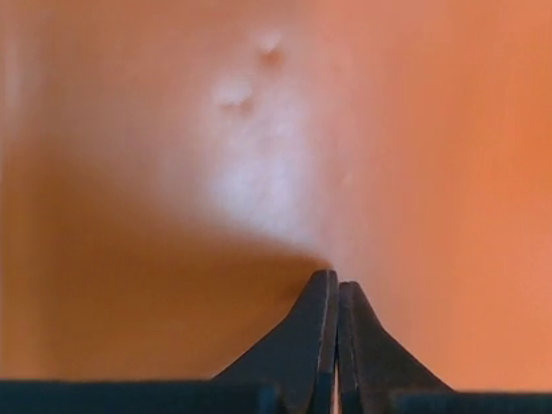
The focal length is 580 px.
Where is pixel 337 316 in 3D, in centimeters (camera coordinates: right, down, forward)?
(1.2, 2.2, 11.4)

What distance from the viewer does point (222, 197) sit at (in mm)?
131

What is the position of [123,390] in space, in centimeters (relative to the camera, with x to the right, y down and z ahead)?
(-0.9, 1.1, 3.6)

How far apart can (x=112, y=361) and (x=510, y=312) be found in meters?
0.113

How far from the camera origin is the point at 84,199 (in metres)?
0.123

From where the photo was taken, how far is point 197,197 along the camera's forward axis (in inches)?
5.10

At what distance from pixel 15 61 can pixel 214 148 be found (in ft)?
0.136

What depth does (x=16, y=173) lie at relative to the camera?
0.118 m

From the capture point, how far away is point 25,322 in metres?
0.125

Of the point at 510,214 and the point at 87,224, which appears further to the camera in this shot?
the point at 510,214

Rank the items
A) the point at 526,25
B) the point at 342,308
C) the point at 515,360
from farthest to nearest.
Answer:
the point at 515,360, the point at 526,25, the point at 342,308

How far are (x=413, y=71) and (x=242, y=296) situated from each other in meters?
0.069

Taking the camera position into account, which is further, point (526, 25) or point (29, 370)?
point (526, 25)

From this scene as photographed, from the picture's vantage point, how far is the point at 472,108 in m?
0.149

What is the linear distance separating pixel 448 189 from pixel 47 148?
9.7cm

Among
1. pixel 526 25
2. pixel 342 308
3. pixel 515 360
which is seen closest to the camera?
pixel 342 308

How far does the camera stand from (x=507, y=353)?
0.169 meters

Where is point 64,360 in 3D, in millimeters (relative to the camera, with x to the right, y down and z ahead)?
(-45, 33, 128)

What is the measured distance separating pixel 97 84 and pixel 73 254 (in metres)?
0.035

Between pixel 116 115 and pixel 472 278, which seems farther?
pixel 472 278

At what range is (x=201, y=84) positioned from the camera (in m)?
0.126

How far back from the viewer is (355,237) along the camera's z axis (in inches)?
5.66

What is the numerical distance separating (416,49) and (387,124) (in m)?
0.020
